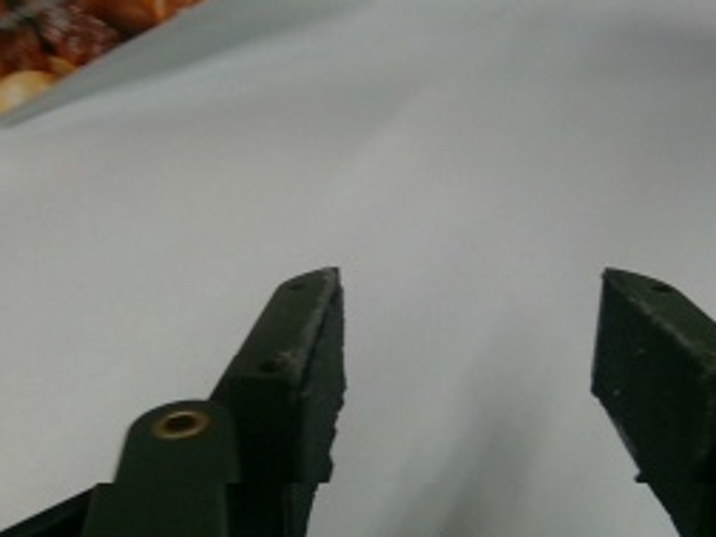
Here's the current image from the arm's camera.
Input: Which is the more faraway one, the point at 421,419 or the point at 152,123? Answer in a sentence.
Output: I think the point at 152,123.
Input: How much distance separates the camera from the point at 373,492? Give it in centimetres. Answer in a sentence.
Output: It's about 14.7 centimeters away.
Input: From the camera, how far is the point at 328,265? Give it in centimetres. Tell me briefly.
Output: Approximately 19.1 centimeters.
